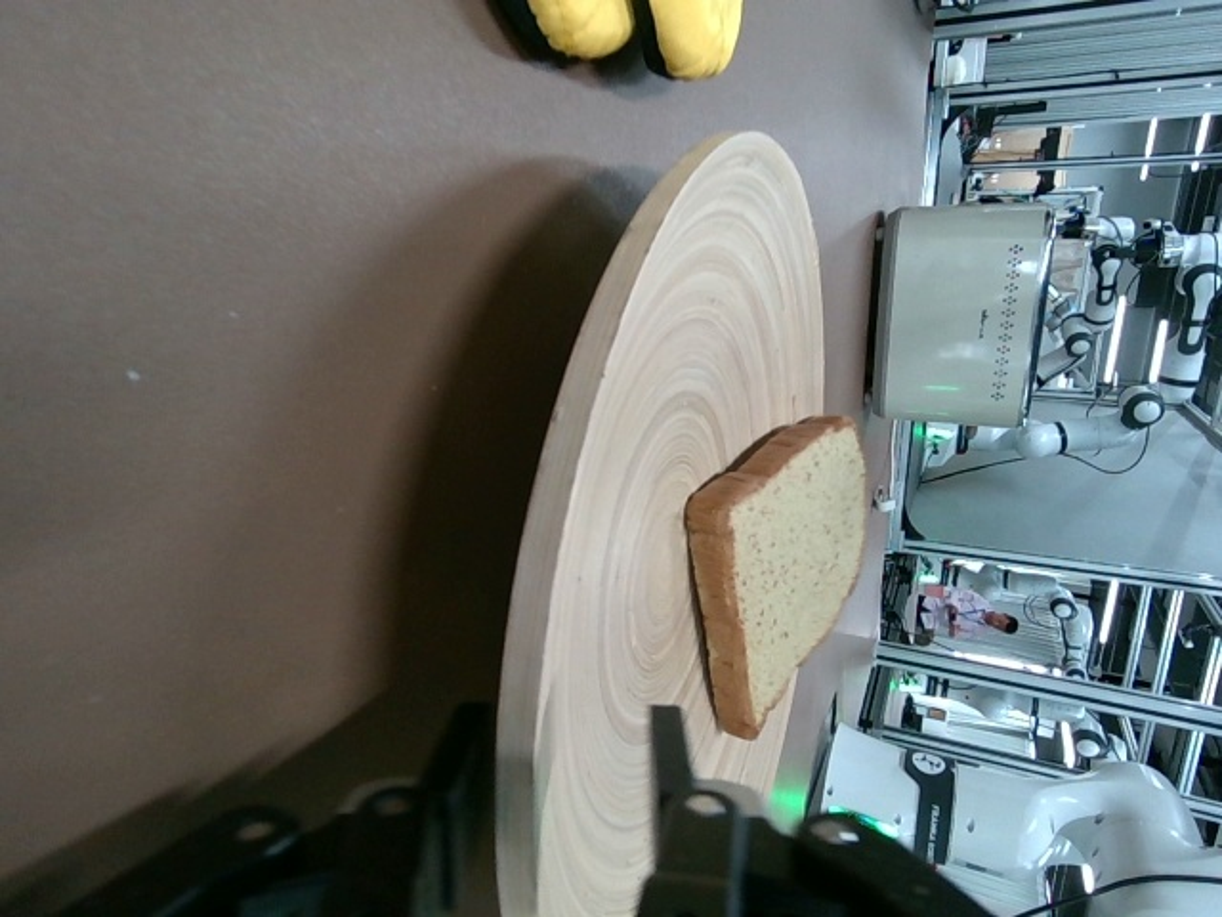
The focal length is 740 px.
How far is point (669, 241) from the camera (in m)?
0.187
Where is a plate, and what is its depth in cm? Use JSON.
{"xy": [667, 381], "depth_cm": 23.8}
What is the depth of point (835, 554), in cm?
38.2
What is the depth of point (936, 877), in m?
0.099
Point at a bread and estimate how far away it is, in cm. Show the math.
Location: (785, 566)
Opposite edges: (771, 430), (781, 697)
Span in the image = sqrt((781 - 771)**2 + (697 - 430)**2) = 267 px
Real span ~ 12.2 cm
Distance from the camera = focal length * real span / span in the image = 740 * 12.2 / 267 = 33.8 cm
